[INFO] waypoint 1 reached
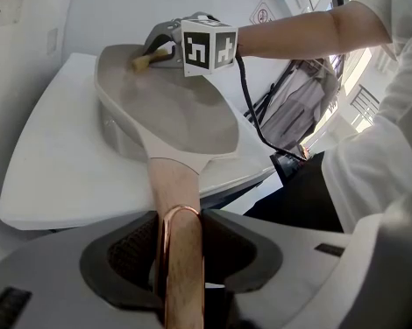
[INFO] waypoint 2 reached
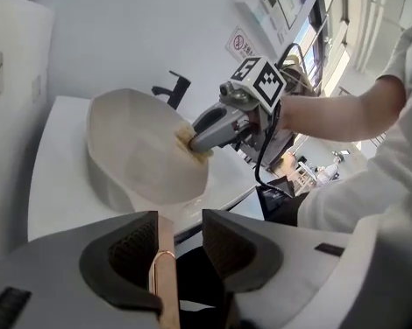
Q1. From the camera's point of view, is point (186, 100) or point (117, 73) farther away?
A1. I think point (186, 100).

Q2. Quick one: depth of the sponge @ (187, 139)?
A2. Close to 20.8 cm.

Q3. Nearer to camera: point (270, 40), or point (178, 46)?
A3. That would be point (178, 46).

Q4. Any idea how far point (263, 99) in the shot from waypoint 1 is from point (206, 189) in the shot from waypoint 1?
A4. approx 79.5 cm

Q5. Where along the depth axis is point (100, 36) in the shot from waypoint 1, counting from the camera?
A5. Approximately 18.1 cm.

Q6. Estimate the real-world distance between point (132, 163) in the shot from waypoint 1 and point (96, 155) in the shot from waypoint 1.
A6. Just about 4.3 cm.

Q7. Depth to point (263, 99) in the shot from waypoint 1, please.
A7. 75.5 cm from the camera.

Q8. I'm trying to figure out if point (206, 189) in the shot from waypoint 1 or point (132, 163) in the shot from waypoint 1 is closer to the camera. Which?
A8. Pretty sure it's point (132, 163) in the shot from waypoint 1.

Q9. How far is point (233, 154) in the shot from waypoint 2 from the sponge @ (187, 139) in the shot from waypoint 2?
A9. 45.8 cm

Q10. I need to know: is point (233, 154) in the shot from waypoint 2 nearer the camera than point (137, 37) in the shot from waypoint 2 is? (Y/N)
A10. N

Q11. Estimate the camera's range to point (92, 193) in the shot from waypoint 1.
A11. That's 9.4 cm.

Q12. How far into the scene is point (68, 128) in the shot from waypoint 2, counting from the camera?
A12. Somewhere near 18.3 cm.

